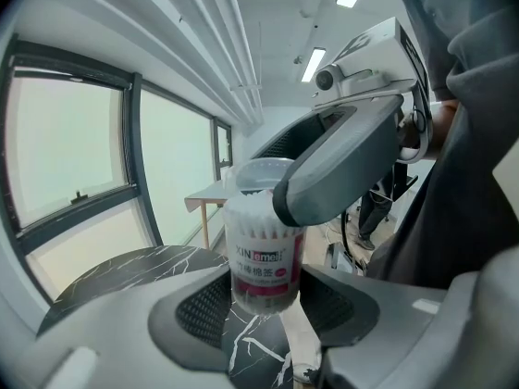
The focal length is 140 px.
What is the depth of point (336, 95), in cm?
9.5
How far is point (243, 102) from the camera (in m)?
2.239
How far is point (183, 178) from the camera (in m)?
1.565
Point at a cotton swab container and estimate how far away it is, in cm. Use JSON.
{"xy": [265, 262], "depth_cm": 6.8}
